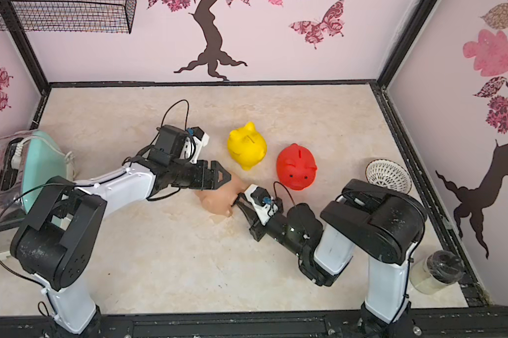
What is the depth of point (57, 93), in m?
1.22
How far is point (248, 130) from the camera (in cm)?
98.5
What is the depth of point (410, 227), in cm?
51.3
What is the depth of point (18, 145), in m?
0.84
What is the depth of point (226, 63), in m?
1.23
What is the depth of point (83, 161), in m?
1.06
